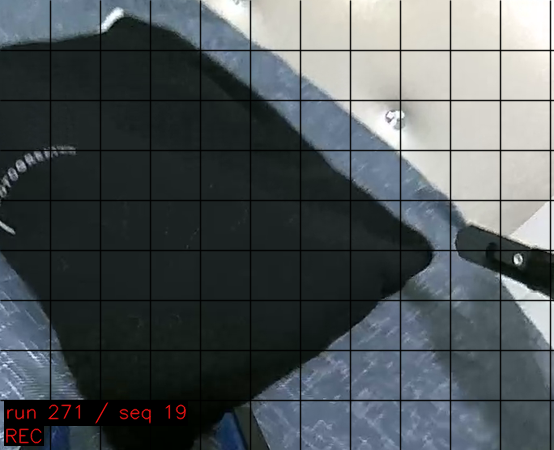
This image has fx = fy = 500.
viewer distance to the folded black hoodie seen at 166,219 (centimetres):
22.9
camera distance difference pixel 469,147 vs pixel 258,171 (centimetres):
14.6
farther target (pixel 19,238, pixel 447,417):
pixel 447,417
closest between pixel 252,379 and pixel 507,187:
pixel 252,379
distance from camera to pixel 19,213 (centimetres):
20.8
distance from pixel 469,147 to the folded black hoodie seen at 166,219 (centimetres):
32.0
